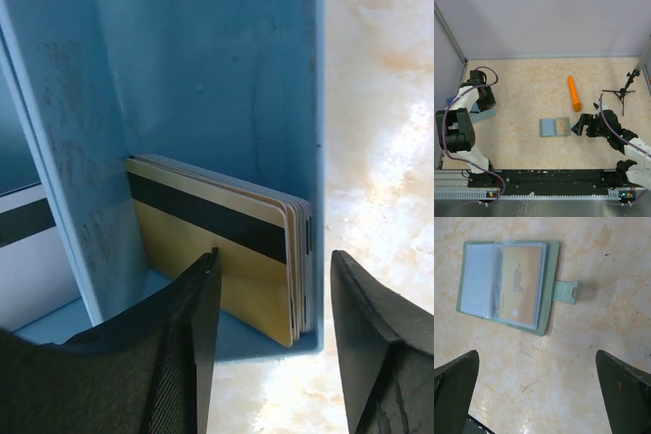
Q1. Determine whether the blue tray at column 58, row 124 is within 4.5 centimeters of the end-effector fingertips.
A1. No

